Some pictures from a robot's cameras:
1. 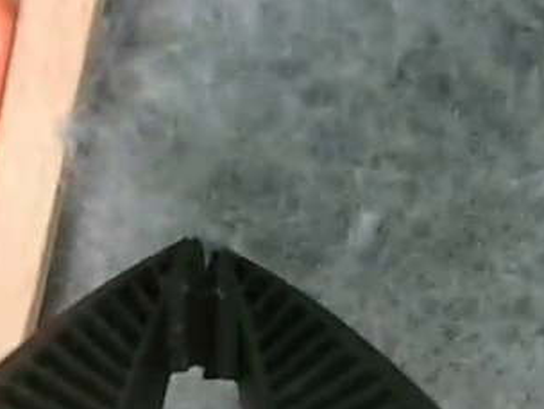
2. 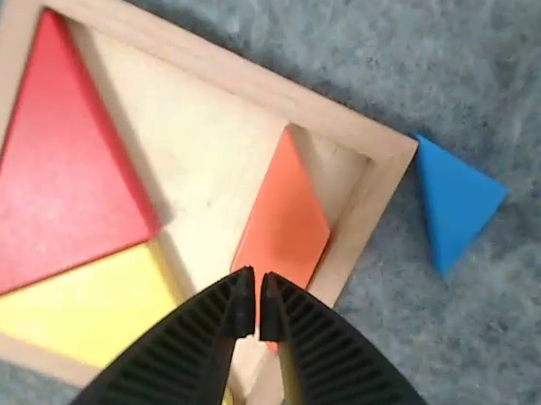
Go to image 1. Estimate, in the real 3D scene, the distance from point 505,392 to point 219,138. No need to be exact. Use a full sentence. The Euclidean distance from point 505,392 to point 219,138 measures 6 cm.
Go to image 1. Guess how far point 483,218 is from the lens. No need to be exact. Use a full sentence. Point 483,218 is at a depth of 13 cm.
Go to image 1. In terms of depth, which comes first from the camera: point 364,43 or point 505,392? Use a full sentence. Of the two, point 364,43 and point 505,392, the one nearest the camera is point 364,43.
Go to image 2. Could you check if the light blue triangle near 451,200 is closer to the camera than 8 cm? no
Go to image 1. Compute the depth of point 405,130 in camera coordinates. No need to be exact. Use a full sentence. The range from the camera to point 405,130 is 12 cm.
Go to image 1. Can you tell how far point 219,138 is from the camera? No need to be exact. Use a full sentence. Looking through the camera, point 219,138 is about 12 cm away.
